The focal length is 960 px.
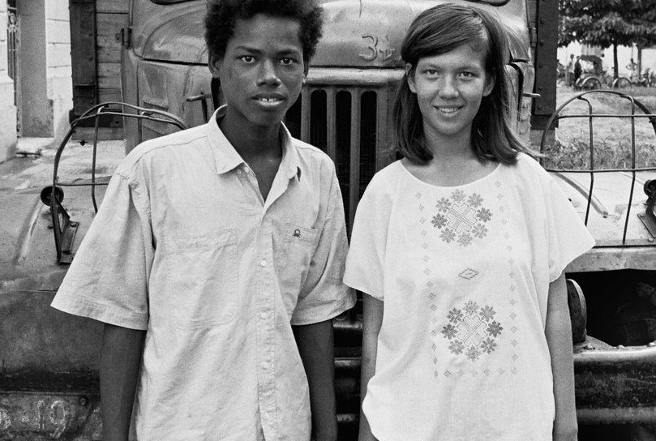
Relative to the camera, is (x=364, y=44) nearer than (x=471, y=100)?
No

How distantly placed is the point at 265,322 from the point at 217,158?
0.39 m

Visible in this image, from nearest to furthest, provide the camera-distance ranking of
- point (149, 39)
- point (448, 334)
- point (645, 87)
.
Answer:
1. point (448, 334)
2. point (149, 39)
3. point (645, 87)

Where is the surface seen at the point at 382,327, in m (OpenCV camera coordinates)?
(0.13, 0.25, 2.30)

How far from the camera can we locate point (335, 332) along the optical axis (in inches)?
119

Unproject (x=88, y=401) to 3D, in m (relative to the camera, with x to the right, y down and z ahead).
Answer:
(-0.64, 0.49, 2.66)

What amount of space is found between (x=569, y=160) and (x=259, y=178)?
6.58m

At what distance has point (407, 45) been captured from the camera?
2334 mm

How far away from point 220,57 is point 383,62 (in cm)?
101

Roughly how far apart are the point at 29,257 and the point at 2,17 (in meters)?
11.0

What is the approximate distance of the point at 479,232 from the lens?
2.27 m

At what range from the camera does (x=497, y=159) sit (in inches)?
92.3

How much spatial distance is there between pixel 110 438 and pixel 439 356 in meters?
0.76

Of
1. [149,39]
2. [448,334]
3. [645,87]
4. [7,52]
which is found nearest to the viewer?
[448,334]

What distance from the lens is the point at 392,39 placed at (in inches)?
130

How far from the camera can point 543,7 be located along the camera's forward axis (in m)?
5.43

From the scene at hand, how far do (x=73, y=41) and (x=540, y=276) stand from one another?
3.81 metres

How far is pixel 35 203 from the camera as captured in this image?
10.9 feet

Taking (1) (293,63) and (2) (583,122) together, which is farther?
(2) (583,122)

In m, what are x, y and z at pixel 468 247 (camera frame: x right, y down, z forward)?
(0.33, 0.06, 2.25)

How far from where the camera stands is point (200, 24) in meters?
3.86

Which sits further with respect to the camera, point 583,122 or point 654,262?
point 583,122

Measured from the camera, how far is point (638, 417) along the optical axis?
2760 millimetres
